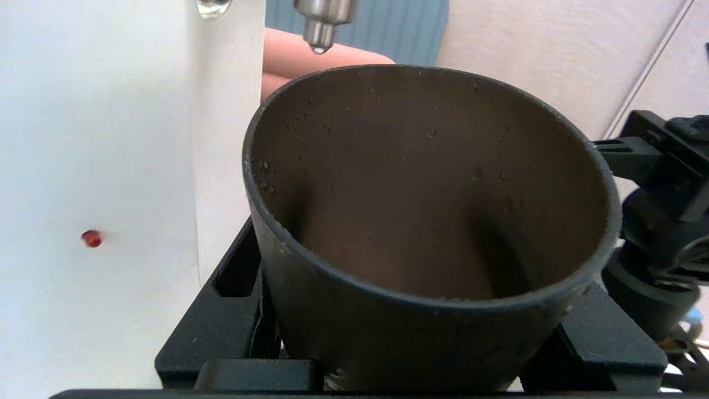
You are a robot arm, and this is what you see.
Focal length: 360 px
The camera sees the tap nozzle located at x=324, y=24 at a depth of 17 centimeters.
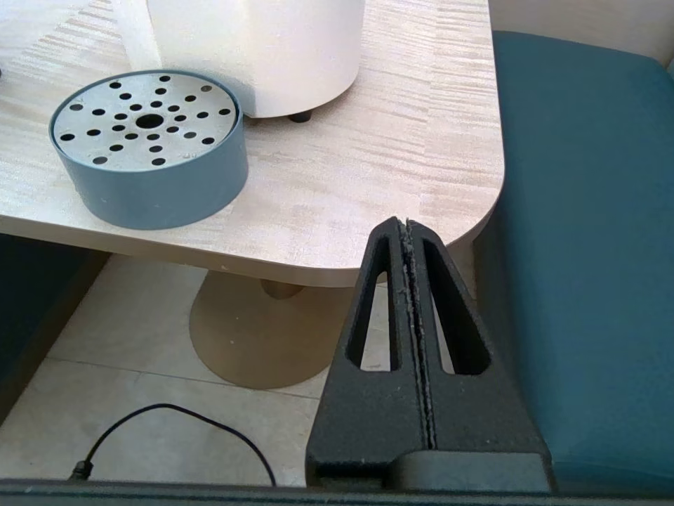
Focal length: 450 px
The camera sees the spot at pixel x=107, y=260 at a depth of 122 centimeters.
